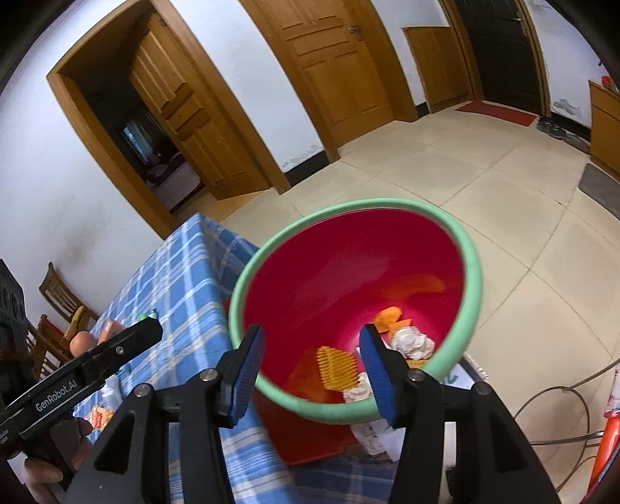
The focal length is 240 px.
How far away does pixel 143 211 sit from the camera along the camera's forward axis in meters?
1.304

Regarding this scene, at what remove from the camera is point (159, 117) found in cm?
152.2

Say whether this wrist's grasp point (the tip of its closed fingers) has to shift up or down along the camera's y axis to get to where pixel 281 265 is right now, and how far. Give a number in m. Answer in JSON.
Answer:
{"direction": "up", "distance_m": 0.041}

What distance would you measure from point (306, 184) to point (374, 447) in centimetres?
158.5

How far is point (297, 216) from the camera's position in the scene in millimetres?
1380

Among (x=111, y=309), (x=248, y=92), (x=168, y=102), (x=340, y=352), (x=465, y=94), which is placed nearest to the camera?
(x=340, y=352)

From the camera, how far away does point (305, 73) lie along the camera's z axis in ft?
4.386

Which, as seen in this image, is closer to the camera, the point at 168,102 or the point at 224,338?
the point at 224,338

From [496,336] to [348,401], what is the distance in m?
0.522

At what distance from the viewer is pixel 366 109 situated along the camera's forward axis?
1686 millimetres

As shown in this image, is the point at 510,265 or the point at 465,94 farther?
the point at 465,94

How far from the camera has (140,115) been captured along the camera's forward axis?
2.448 meters

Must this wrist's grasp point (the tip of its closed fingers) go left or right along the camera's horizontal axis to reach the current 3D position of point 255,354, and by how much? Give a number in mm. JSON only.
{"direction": "left", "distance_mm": 26}

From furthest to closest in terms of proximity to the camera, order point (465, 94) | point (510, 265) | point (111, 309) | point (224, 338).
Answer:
1. point (465, 94)
2. point (510, 265)
3. point (111, 309)
4. point (224, 338)

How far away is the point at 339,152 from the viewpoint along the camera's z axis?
173.4 cm

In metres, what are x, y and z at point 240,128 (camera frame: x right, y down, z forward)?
(-0.454, -0.900, 1.281)

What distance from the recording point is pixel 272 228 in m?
1.426

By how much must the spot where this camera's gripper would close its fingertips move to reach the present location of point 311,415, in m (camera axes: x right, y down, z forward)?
(-0.001, 0.068, 0.019)

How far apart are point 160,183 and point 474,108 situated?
13.311 ft

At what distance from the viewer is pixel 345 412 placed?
0.137 m

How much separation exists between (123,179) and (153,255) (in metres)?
1.224

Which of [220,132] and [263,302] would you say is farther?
[220,132]

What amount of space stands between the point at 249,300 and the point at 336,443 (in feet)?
0.776

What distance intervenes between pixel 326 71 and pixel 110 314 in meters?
2.000

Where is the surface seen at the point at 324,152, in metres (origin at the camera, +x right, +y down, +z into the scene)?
(0.101, -0.855, 1.602)

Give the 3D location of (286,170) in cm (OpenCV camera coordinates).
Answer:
(-17.4, -69.7, 158.0)

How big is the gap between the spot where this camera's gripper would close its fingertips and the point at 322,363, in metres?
0.252
